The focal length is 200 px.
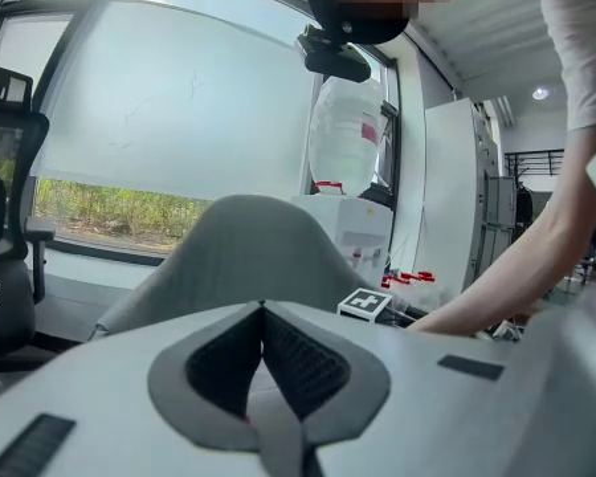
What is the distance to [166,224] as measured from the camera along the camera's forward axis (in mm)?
937

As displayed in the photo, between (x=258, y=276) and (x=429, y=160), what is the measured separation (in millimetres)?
1745

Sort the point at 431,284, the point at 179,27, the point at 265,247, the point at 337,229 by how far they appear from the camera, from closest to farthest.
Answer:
1. the point at 265,247
2. the point at 337,229
3. the point at 179,27
4. the point at 431,284

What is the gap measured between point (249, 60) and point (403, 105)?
4.909 ft

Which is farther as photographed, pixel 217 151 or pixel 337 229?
pixel 217 151

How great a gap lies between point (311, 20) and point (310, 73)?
59.7 centimetres

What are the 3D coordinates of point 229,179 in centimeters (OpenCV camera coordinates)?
(-38.4, -33.3, 105.5)

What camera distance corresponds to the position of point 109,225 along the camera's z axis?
0.772 meters

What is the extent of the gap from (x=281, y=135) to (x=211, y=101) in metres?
0.489

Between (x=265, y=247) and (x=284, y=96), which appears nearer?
(x=265, y=247)

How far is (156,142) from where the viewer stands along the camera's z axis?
2.618 ft

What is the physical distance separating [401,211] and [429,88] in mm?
1288

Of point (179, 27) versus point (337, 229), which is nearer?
point (337, 229)

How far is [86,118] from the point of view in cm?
55.4

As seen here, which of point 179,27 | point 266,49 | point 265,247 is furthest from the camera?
point 266,49

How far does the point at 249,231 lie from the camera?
370 millimetres

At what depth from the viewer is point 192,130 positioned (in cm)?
88.3

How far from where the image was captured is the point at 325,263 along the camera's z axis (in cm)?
44.3

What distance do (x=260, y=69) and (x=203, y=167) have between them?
2.524 feet

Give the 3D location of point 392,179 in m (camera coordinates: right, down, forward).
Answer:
(0.866, -0.500, 1.721)

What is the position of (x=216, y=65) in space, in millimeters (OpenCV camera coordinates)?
(-449, -1030, 850)

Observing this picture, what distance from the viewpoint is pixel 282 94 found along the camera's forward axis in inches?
43.79

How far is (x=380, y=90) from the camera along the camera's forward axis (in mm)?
656
